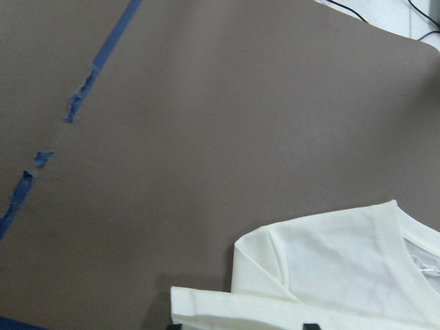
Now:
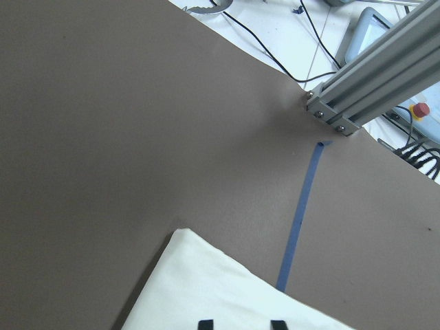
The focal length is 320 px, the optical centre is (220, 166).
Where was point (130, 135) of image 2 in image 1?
[322, 124]
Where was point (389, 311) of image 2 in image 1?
out of view
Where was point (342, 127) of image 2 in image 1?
out of view
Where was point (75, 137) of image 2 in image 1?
[285, 134]
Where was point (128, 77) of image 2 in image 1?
[302, 73]
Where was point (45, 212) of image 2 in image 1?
[288, 200]
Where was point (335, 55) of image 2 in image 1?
[429, 14]
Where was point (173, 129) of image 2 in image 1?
[352, 112]
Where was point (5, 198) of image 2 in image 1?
[257, 193]
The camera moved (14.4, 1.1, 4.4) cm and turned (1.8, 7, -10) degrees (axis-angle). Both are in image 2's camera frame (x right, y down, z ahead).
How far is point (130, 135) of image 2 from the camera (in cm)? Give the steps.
Match in image 1: (322, 124)
Lens distortion: small
Corrected for the turn = (322, 124) rotated by (-1.8, -7, 10) degrees = (285, 150)
Parallax in x = 285 - 130 = 155 px
Pixels from centre = 285 - 220 = 65 px
Depth = (focal length * move right - pixels from centre * move ahead) / parallax = (320 * 14.4 - 65 * 4.4) / 155 = (4608 - 286) / 155 = 4322 / 155 = 27.9 cm
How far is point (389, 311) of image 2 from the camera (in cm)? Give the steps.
Match in image 1: out of view, so can't triangulate
Depth by eye ≈ 33.1 cm
